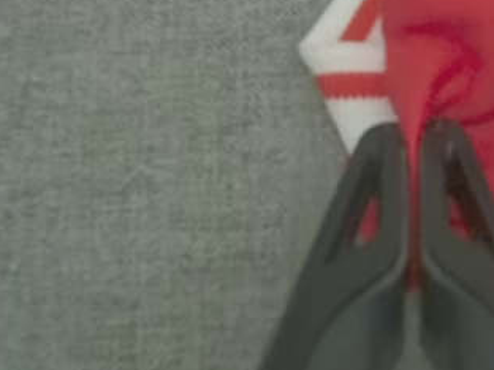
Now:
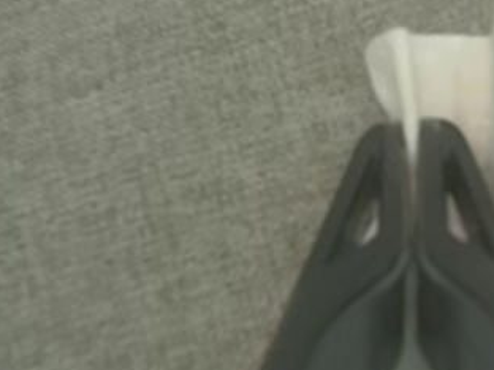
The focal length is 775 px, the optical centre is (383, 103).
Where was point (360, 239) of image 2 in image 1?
on the gripper
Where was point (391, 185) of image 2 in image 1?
on the gripper
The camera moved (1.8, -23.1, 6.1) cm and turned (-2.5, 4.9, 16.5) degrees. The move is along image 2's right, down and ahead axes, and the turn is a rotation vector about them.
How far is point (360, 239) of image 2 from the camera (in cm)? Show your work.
Match in image 1: it moves with the camera, so can't triangulate
Depth ~ 8.6 cm
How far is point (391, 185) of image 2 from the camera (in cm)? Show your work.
Match in image 1: it moves with the camera, so can't triangulate
Depth ~ 9.0 cm
